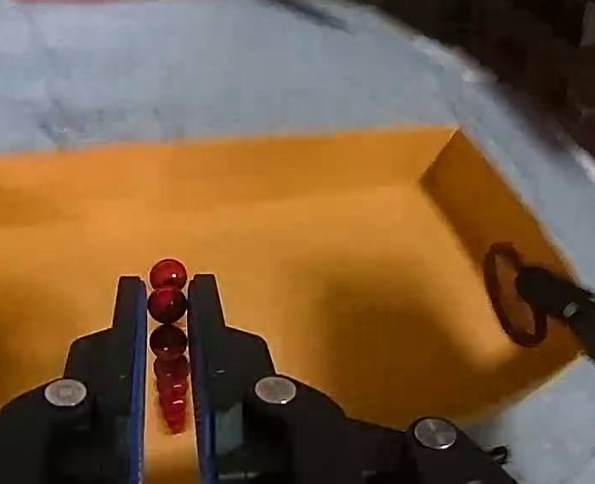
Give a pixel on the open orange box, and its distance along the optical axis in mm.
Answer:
(24, 246), 284 mm

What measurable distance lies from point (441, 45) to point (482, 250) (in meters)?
0.398

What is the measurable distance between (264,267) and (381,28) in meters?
0.445

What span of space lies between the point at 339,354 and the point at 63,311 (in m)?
0.158

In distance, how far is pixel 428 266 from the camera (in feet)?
1.211

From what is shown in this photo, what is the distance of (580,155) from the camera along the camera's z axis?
572 mm

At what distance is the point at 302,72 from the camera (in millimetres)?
508

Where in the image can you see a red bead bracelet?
(168, 305)

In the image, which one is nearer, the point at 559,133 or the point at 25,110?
the point at 25,110

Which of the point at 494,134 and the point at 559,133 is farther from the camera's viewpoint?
the point at 559,133

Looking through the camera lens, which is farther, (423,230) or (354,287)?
(423,230)

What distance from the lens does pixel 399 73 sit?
1.808 feet

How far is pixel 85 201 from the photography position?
29.5 centimetres

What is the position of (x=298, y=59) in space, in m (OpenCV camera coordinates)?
(0.006, -0.189, 0.525)

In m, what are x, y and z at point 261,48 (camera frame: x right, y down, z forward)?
(-0.033, -0.201, 0.521)

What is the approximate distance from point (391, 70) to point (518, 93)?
19.9 cm

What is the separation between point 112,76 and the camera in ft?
1.386

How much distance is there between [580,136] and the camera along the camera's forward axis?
0.816m

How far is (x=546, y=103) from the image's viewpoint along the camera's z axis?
34.59 inches
